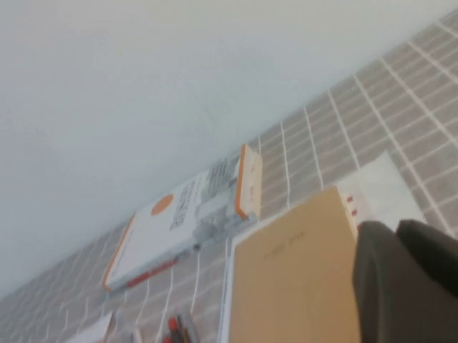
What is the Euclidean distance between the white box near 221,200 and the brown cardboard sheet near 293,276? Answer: 23.4 centimeters.
